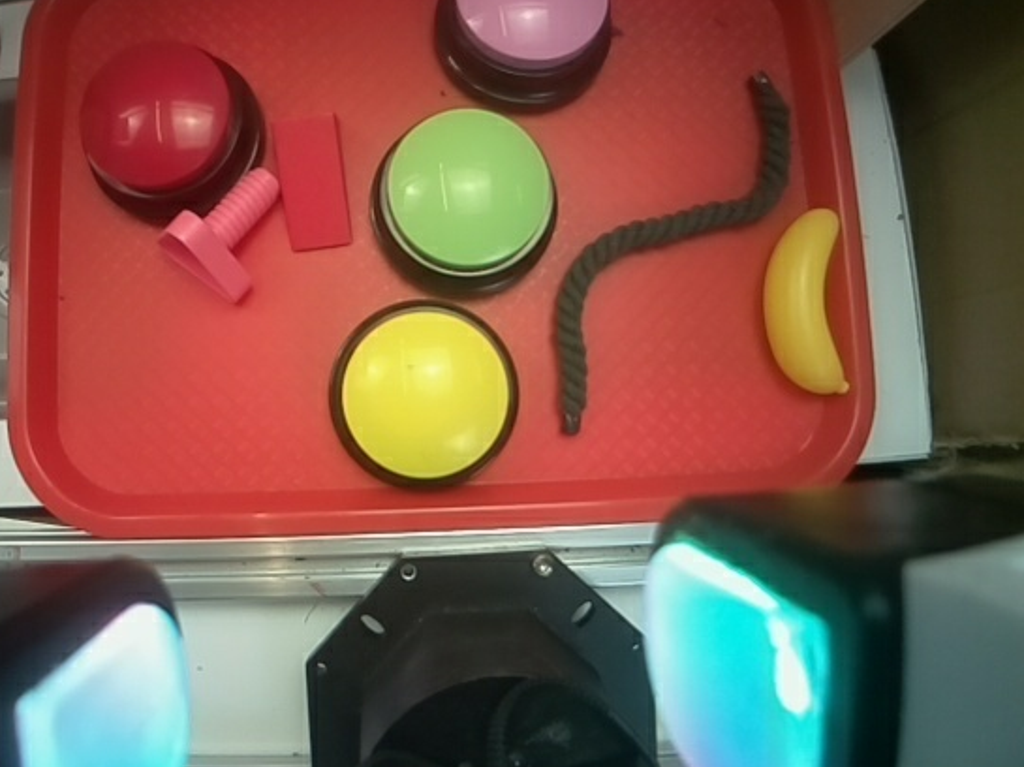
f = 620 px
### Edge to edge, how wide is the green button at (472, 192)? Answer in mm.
77 mm or so.

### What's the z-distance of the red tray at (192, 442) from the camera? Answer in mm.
That's 295 mm.

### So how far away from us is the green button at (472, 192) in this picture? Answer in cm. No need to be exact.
It's about 27 cm away.

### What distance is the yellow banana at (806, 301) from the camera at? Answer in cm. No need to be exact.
Estimated at 28 cm.

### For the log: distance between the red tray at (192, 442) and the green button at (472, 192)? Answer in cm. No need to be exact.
approx 17 cm

